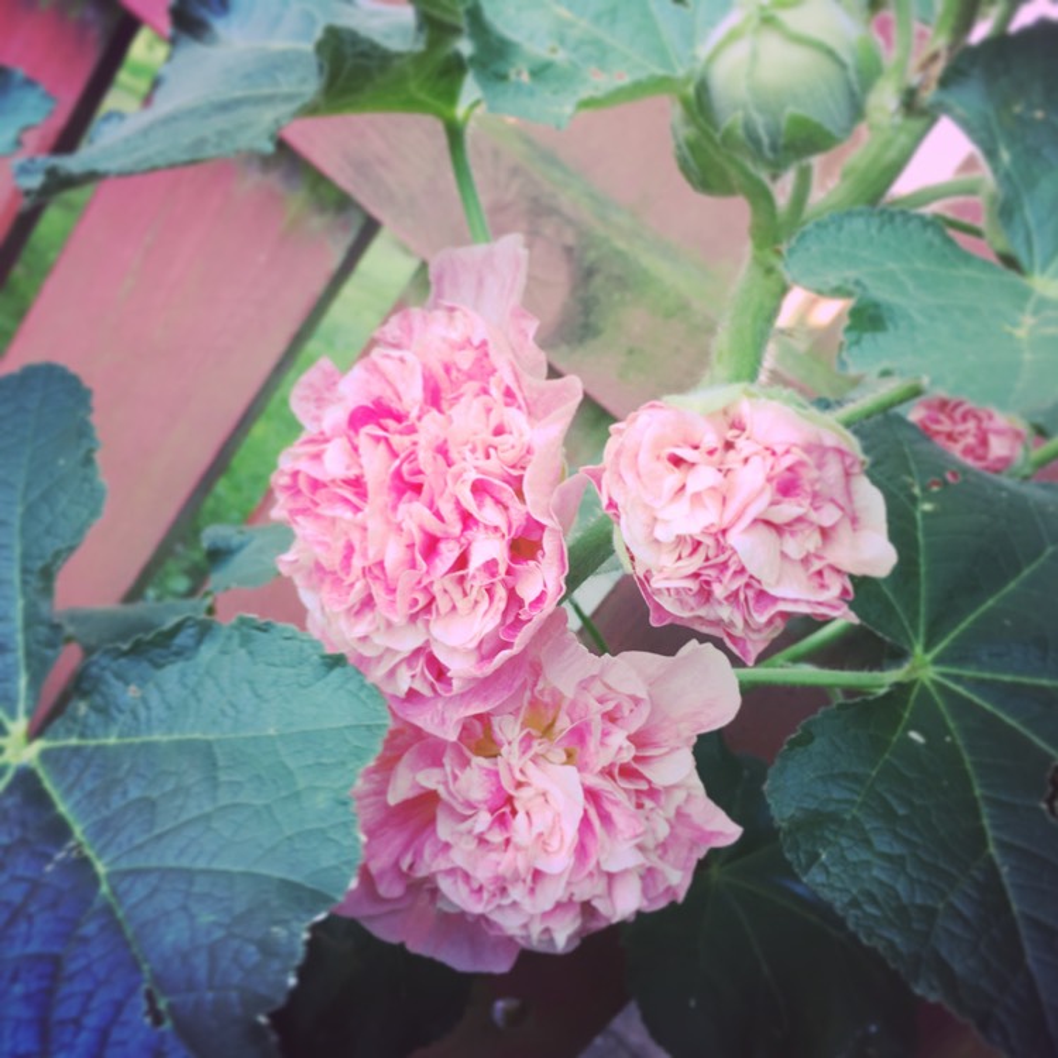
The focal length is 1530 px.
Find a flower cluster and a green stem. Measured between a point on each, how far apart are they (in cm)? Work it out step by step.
Flower cluster: pixel (487, 638), depth ≈ 31.2 cm
Green stem: pixel (818, 677), depth ≈ 35.4 cm
Difference across the image ≈ 7.7 cm
Depth difference = 35.4 - 31.2 = 4.2 cm
Straight-line distance = sqrt(difference across the image^2 + depth difference^2) = sqrt(7.7^2 + 4.2^2) = 8.8 cm
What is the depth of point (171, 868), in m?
0.305
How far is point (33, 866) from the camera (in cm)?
31.4
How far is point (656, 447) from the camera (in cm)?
29.6
